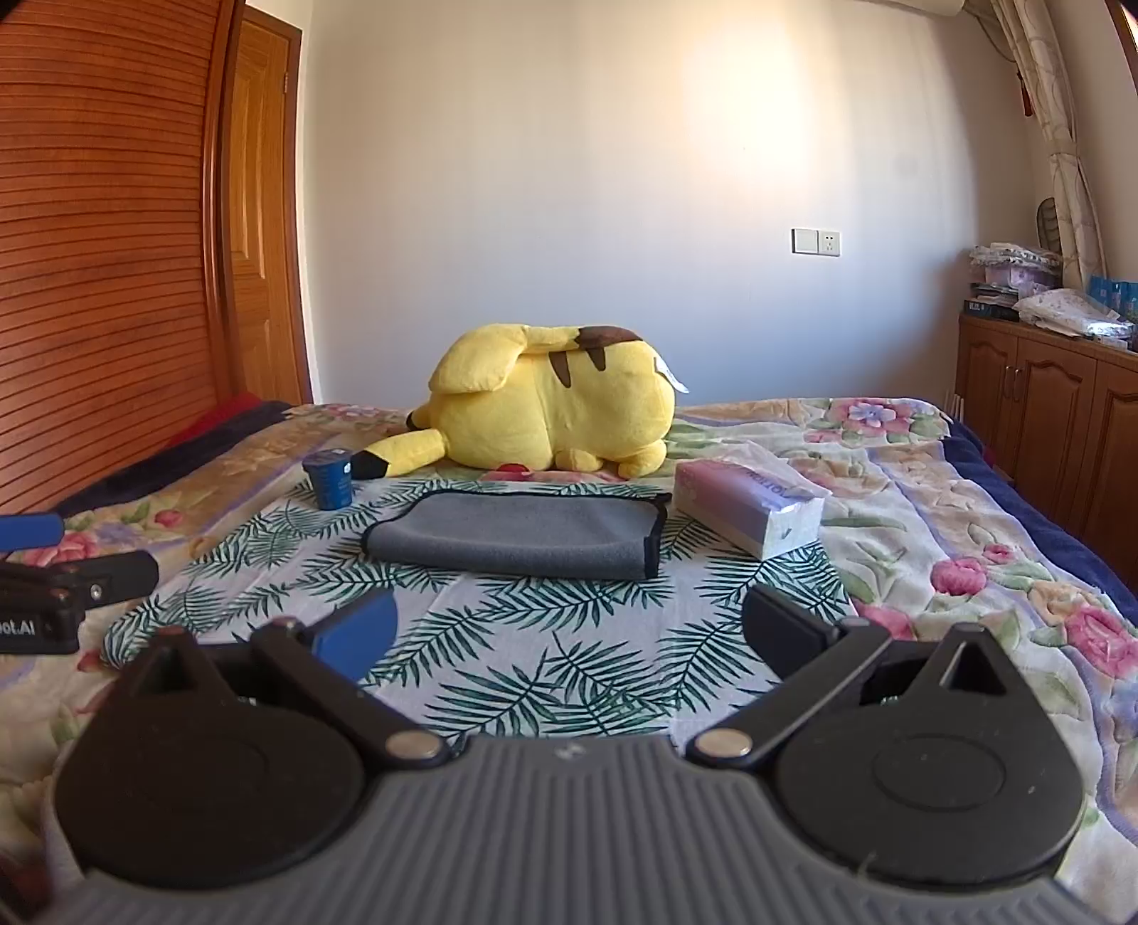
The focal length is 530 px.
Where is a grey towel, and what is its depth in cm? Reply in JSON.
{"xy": [535, 534], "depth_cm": 54.2}
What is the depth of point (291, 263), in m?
1.76
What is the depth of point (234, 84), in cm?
74.0
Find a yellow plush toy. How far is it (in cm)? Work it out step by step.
Position in the image: (575, 399)
Opposite edges: (518, 324), (519, 463)
Size in the image = √((519 - 518)² + (463 - 324)²) = 139 px
True size ≈ 21.6 cm
Depth = focal length · true size / size in the image = 530 · 21.6 / 139 = 82.4 cm
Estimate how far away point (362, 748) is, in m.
0.06
